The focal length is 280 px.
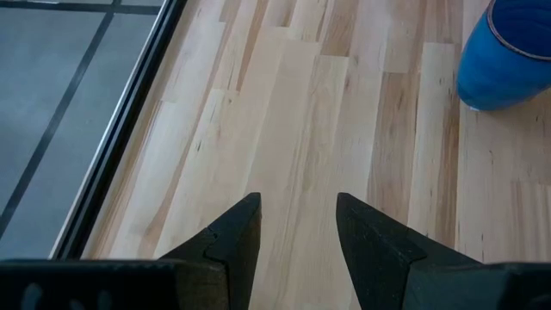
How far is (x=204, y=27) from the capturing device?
428mm

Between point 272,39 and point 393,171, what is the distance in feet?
0.807

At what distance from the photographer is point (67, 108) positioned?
1.587m

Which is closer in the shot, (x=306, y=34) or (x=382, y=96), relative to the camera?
(x=382, y=96)

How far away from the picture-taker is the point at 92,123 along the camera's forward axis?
151.8cm

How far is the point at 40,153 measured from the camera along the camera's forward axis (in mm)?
1516

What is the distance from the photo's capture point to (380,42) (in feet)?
1.187

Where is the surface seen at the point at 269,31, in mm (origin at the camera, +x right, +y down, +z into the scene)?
(-12, -182, 402)

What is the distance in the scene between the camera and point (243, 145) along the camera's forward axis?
1.141ft

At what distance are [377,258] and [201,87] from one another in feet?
1.198

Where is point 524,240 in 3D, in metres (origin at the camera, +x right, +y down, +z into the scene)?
(0.233, 0.078, 0.260)

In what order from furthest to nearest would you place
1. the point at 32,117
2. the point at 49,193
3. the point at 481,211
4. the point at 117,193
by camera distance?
1. the point at 32,117
2. the point at 49,193
3. the point at 117,193
4. the point at 481,211

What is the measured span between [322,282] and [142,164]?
0.266 m

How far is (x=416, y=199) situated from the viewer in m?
0.290

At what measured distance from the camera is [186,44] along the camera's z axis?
422 millimetres

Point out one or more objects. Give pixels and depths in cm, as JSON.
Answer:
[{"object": "blue mug", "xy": [508, 52], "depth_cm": 22.2}]

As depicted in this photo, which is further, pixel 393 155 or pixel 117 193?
pixel 117 193

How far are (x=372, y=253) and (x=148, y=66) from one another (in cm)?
42.3
